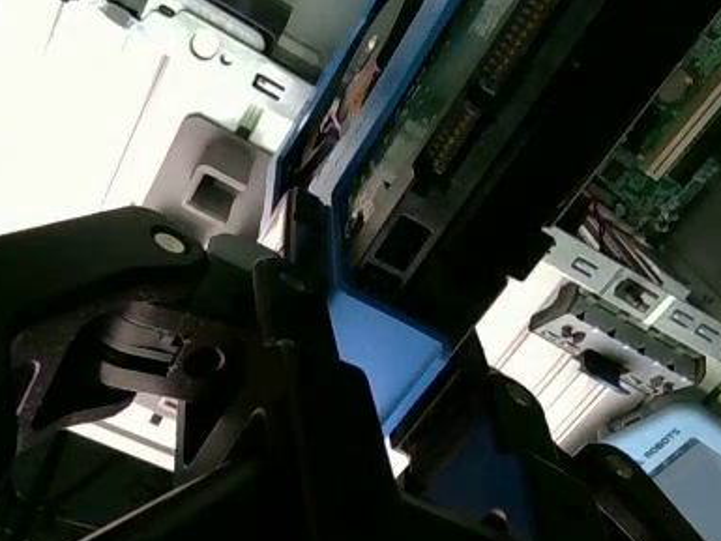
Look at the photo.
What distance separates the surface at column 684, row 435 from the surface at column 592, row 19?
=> Approx. 19.4 in.
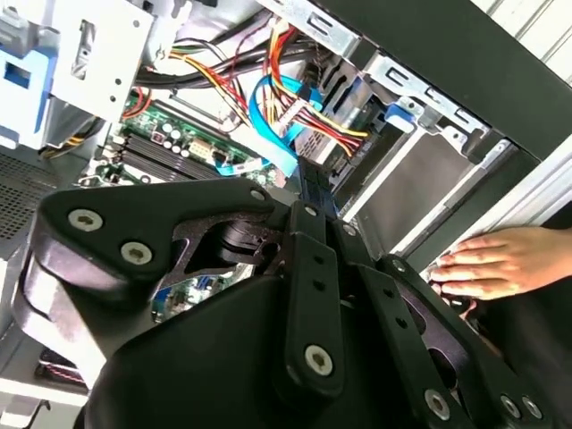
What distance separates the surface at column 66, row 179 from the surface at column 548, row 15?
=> Approx. 18.6 in.
